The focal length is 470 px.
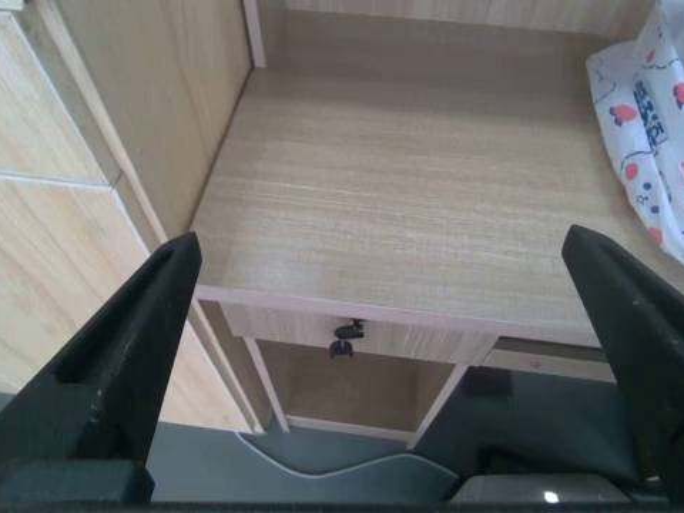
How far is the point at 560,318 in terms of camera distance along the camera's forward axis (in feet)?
1.348

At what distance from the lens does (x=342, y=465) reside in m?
0.979

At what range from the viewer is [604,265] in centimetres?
11.2

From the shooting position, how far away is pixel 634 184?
1.476 ft

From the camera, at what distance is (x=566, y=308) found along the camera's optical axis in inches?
16.39

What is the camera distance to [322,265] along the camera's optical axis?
16.81 inches

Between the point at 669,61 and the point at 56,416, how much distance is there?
0.587m

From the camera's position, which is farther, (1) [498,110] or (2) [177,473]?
(2) [177,473]

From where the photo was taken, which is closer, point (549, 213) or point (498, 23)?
point (549, 213)

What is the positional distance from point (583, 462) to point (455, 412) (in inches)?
11.09

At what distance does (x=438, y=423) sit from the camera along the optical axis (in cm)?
102.6

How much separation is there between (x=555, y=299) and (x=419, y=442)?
2.259 ft

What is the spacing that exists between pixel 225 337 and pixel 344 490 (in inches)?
21.44

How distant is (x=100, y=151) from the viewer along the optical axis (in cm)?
30.7

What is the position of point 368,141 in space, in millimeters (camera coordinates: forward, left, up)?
(521, -29, 128)

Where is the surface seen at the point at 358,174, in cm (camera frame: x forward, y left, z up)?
(49.3, -1.6, 8.6)

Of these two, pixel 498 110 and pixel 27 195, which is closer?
pixel 27 195

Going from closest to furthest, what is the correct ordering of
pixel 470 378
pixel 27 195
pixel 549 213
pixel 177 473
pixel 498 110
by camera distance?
1. pixel 27 195
2. pixel 549 213
3. pixel 498 110
4. pixel 177 473
5. pixel 470 378

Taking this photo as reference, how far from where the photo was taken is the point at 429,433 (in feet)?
3.327

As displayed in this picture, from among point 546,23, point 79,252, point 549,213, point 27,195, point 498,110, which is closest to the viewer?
point 27,195

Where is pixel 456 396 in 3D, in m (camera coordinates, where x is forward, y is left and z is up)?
(1.064, -0.262, -0.324)

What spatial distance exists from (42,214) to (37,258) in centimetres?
8.3

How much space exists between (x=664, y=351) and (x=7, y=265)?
0.526 m
